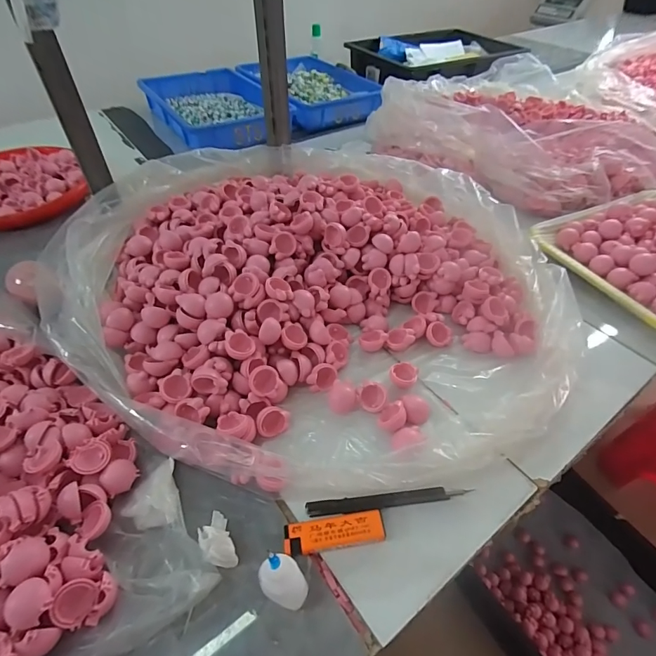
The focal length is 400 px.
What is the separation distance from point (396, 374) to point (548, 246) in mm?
328

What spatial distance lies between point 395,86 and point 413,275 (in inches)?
17.81

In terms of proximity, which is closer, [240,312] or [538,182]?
[240,312]

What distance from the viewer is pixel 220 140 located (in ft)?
2.71

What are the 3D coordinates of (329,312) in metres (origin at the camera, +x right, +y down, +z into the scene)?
(0.002, -0.017, 0.469)

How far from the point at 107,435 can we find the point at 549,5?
8.426ft

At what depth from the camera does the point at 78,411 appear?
15.24 inches

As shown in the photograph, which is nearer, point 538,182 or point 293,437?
point 293,437

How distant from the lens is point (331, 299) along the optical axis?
0.47 m

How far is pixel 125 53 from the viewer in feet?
4.36

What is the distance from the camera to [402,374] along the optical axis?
0.43 meters

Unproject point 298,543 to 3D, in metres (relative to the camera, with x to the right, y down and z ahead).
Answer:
(-0.023, 0.170, 0.320)

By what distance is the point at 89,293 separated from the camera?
433 millimetres

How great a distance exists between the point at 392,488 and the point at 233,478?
13.8 centimetres

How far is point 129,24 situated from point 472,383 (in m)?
1.58

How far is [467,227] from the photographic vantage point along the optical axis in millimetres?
548

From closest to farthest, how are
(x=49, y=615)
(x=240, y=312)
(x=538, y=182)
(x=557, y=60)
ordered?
(x=49, y=615) → (x=240, y=312) → (x=538, y=182) → (x=557, y=60)

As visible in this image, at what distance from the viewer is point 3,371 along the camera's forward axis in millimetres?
412

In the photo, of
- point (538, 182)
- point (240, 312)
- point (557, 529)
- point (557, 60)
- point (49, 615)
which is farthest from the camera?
point (557, 60)

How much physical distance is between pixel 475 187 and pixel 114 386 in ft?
1.71

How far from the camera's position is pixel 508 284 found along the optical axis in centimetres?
50.0

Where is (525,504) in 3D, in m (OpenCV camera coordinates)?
(0.172, 0.154, 0.353)

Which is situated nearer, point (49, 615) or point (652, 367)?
point (49, 615)
